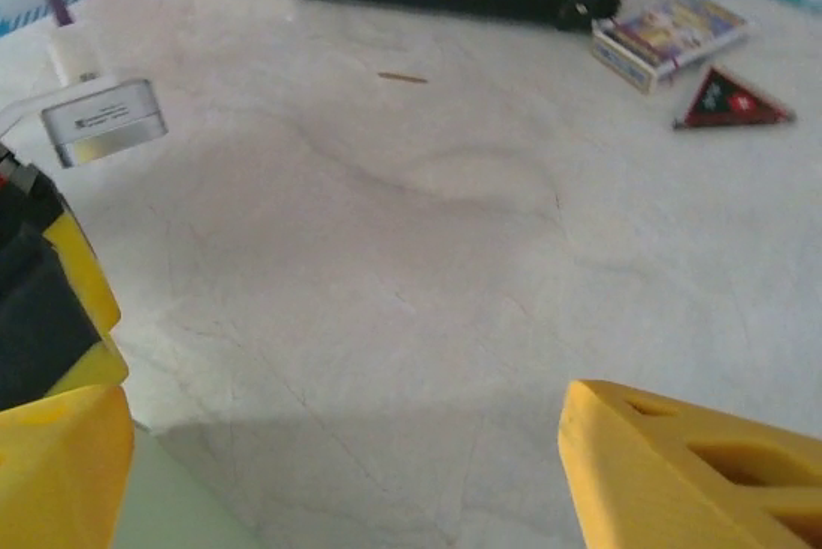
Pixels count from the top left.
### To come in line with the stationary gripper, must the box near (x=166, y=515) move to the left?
No

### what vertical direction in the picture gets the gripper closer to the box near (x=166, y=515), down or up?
Down

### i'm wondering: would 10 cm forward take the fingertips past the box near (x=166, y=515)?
No

